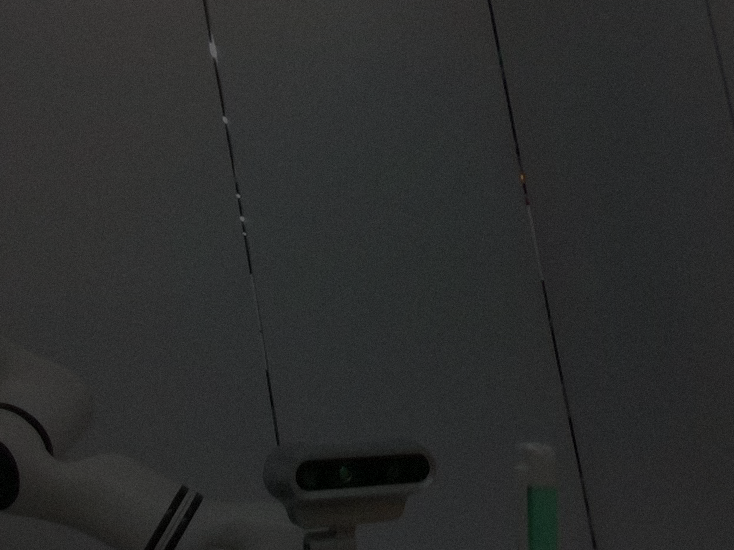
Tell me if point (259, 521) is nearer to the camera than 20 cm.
No
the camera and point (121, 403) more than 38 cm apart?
Yes
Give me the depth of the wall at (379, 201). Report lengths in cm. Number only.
97.1
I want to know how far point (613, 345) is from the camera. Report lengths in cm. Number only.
85.8
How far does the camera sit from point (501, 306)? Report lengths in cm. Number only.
98.8
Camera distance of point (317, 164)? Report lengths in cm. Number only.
95.8
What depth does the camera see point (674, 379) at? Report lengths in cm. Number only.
75.7
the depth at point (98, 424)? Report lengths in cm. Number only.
86.6
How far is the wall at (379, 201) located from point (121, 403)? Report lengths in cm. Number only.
41.6
